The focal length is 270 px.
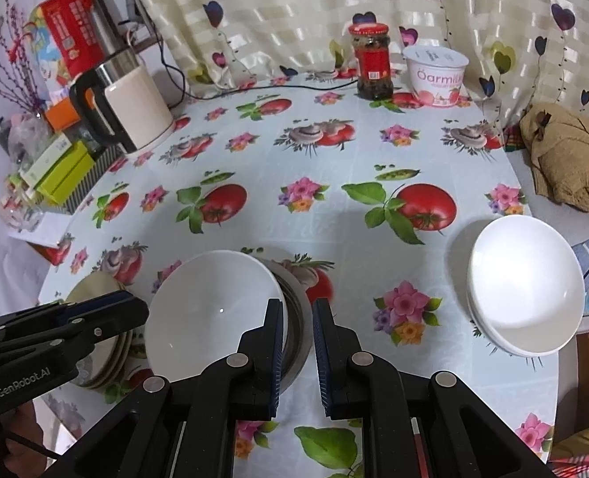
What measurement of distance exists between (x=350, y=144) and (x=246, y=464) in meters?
0.383

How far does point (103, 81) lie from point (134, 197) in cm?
26.6

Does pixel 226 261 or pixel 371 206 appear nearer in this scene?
pixel 226 261

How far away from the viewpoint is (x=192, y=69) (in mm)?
520

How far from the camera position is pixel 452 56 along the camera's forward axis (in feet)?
1.046

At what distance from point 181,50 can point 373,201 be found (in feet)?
1.788

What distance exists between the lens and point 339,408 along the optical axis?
66 millimetres

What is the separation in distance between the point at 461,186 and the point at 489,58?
1.351ft

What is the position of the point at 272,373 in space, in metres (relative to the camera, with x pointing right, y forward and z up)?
(-0.007, 0.075, -0.041)

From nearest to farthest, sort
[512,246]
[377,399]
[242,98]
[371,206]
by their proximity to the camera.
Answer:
[377,399]
[512,246]
[371,206]
[242,98]

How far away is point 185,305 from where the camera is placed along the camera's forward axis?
0.638 feet

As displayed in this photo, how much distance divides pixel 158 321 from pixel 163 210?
0.231 m

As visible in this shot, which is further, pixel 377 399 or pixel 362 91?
pixel 362 91

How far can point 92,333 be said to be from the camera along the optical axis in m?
0.111

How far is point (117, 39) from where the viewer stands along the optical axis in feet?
1.639

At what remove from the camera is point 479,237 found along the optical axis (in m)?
0.164

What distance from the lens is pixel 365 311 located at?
218 millimetres

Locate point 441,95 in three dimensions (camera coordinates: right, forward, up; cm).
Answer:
(23.8, 34.8, 23.2)

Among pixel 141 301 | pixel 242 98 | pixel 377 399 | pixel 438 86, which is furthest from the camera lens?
pixel 242 98

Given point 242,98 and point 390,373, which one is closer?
point 390,373

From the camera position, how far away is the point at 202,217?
0.334 metres

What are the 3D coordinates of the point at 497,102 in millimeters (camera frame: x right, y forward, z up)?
(433, 403, 289)

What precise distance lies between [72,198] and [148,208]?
292mm
